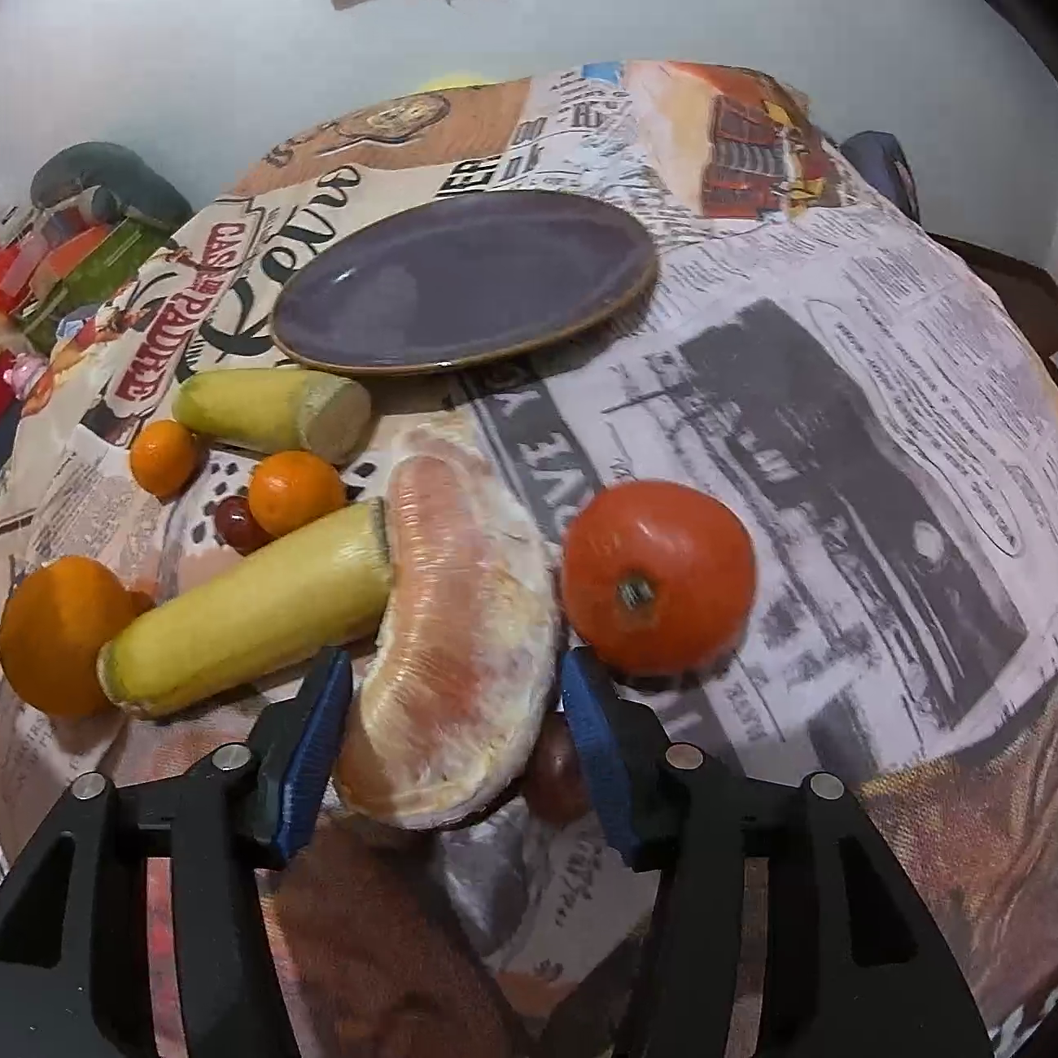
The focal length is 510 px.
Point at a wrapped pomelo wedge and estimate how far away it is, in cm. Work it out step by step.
Location: (462, 652)
Edge pixels: (381, 624), (557, 655)
Size in pixels = √((557 − 381)² + (655 − 624)²) = 179 px
Actual size ≈ 4.2 cm
Distance = focal length × actual size / size in pixels = 510 × 4.2 / 179 = 12.0 cm
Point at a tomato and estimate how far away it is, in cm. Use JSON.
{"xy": [657, 573], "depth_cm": 9.9}
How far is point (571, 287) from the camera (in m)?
0.199
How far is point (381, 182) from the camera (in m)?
0.361
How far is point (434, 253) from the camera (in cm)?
25.3
